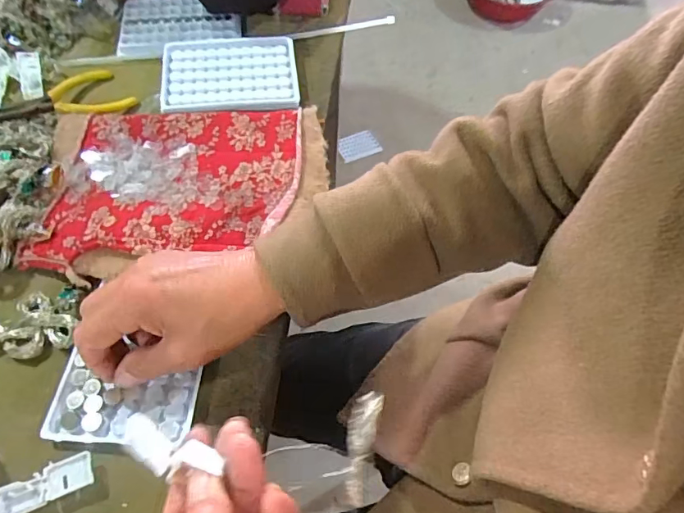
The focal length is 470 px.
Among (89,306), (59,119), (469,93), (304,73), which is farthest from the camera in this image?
(469,93)

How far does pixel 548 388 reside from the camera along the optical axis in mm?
238

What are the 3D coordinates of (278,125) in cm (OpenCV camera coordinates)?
(-5.7, -11.8, 42.6)

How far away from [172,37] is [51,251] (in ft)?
0.880

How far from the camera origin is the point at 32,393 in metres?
0.316

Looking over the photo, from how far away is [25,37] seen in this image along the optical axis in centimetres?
48.8

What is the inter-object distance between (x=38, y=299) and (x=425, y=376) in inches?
13.13

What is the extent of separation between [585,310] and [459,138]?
0.140 m

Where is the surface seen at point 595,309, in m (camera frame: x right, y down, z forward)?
(0.113, 0.024, 0.211)

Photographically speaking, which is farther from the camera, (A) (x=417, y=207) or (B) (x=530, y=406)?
(A) (x=417, y=207)

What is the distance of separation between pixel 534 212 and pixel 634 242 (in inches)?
4.09

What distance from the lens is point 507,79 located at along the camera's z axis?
1.556 metres

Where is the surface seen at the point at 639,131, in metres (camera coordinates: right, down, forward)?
(0.125, -0.052, 0.198)

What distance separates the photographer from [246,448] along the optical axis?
219 millimetres

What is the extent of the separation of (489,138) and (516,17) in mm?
1616

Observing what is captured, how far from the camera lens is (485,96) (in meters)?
1.510

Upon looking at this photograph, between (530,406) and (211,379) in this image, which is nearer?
(530,406)

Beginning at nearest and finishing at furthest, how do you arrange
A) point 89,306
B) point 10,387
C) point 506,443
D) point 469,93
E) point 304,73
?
point 506,443 < point 89,306 < point 10,387 < point 304,73 < point 469,93

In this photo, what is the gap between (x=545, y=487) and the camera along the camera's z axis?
7.97 inches

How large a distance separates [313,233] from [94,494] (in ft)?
0.680

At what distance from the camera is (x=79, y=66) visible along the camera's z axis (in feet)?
1.583

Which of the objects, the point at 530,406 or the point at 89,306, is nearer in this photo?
the point at 530,406

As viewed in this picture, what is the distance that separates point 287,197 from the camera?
38.7 centimetres
